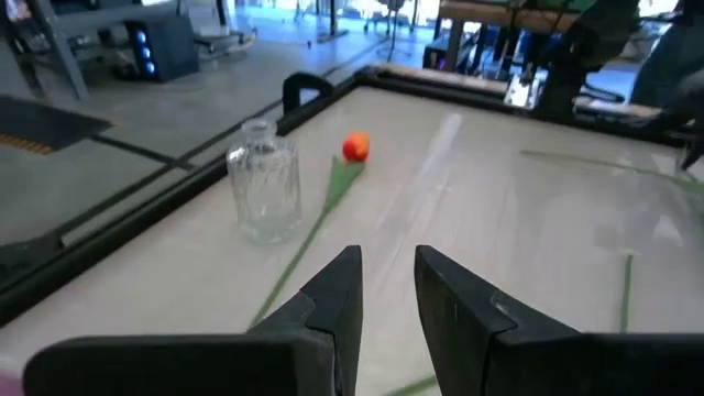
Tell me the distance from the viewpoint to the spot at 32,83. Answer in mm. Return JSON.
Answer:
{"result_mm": 2834}
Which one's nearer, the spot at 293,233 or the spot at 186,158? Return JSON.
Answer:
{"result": "spot at 293,233"}
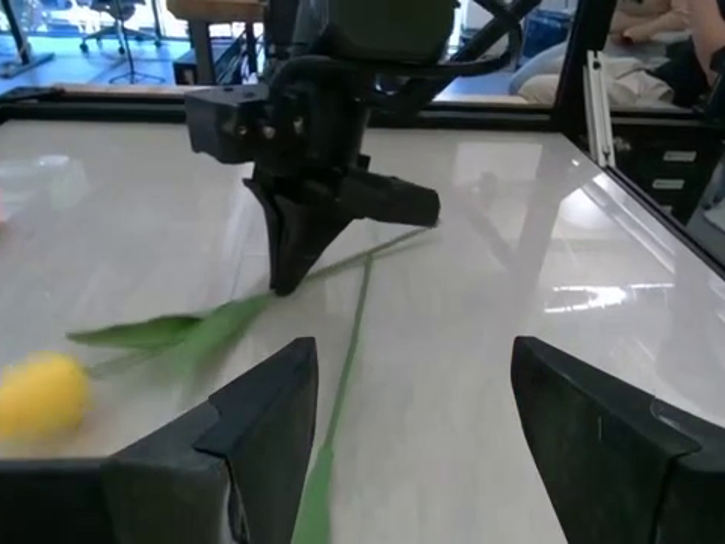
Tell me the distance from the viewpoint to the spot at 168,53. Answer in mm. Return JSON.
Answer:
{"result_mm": 4164}
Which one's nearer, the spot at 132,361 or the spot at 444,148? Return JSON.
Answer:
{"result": "spot at 132,361"}
